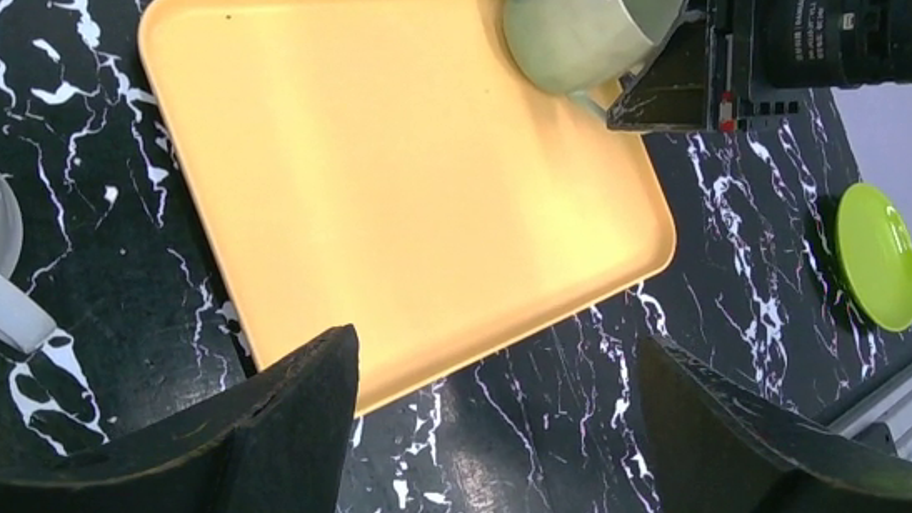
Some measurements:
1. Suppose the mug seen at <594, 10> gets flicked horizontally so it leaves the picture as soon as possible. Does it go right or left?
[a] left
[b] right
[b]
2. Does the handle seen at <4, 310> fail to be farther from the camera than the mug seen at <594, 10>?
[a] yes
[b] no
[a]
3. After a vertical cut through the gripper's center, which piece, left or right, should I keep to get rid of the handle seen at <4, 310>?
[a] right
[b] left
[a]
4. Does the mug seen at <594, 10> come before or after the image centre in a right-to-left scan?
[a] before
[b] after
[a]
